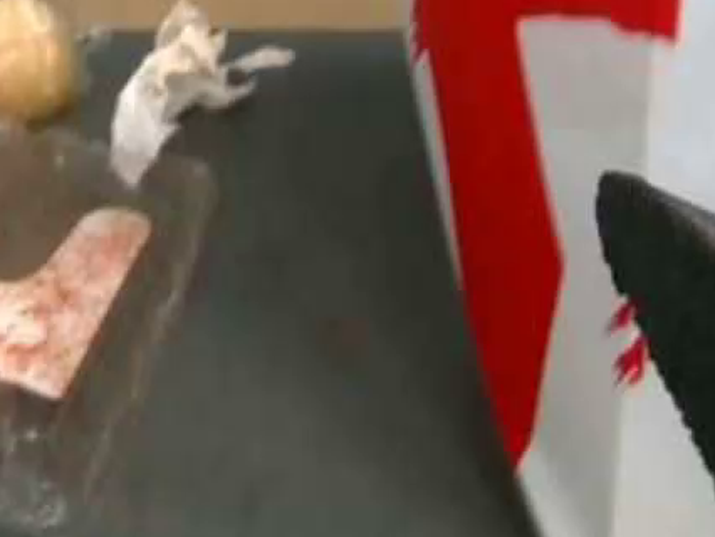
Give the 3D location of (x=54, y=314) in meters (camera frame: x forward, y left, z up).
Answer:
(0.335, 0.130, -0.015)

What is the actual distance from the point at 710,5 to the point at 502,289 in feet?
0.269

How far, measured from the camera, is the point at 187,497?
283mm

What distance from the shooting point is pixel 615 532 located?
0.227 m

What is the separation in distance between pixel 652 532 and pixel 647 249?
118 mm

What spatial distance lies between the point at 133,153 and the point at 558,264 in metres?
0.280

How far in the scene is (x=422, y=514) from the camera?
28.1 cm

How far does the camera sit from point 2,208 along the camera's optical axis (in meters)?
0.399

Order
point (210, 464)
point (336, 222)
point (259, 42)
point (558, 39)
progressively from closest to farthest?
point (558, 39) → point (210, 464) → point (336, 222) → point (259, 42)

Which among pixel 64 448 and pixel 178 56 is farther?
pixel 178 56

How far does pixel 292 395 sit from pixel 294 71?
0.253 m

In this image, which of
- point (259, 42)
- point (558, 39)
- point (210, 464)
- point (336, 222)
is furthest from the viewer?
point (259, 42)

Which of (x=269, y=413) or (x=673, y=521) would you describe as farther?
(x=269, y=413)

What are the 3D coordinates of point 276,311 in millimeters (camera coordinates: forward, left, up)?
(356, 37, -14)

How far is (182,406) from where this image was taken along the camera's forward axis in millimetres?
315

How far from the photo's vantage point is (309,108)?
0.498m

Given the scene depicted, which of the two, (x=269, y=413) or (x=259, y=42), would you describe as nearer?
(x=269, y=413)

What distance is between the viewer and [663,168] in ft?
0.643

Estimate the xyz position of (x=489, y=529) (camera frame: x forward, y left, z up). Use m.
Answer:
(0.276, -0.040, -0.062)

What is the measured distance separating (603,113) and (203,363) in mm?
187

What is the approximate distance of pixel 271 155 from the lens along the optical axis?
457 mm

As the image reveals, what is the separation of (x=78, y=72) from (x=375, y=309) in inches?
10.30

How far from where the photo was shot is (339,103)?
1.646 feet
